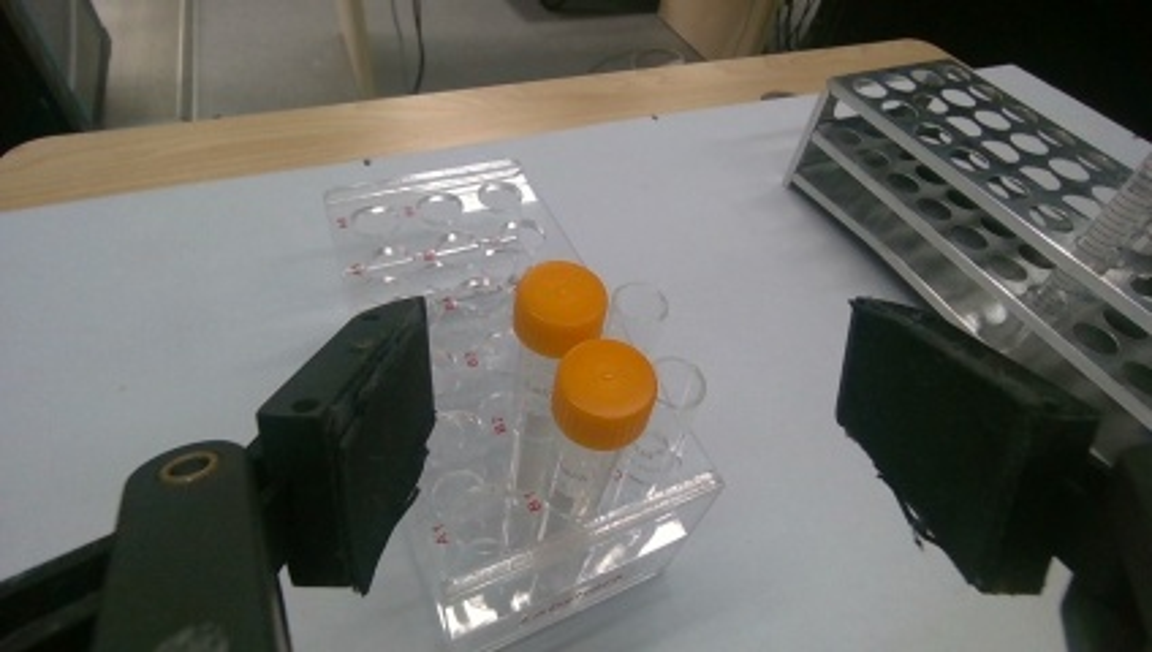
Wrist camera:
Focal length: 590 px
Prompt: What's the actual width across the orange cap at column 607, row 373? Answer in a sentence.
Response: In reality, the orange cap at column 607, row 373 is 0.8 inches wide.

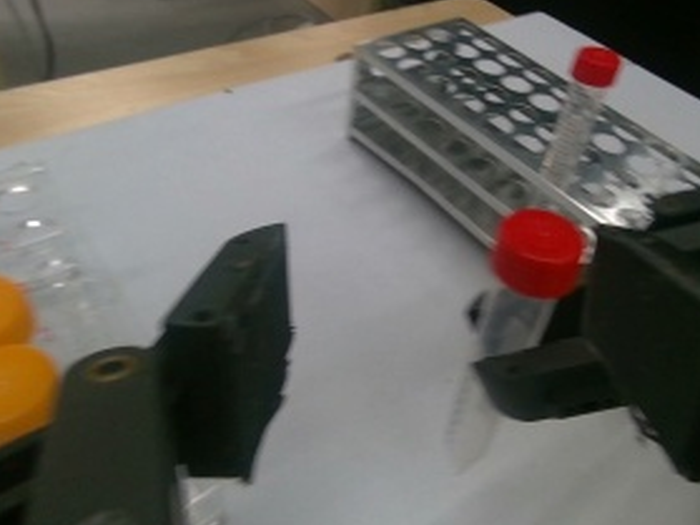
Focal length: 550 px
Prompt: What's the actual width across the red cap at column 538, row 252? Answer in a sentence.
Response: In reality, the red cap at column 538, row 252 is 0.7 inches wide.

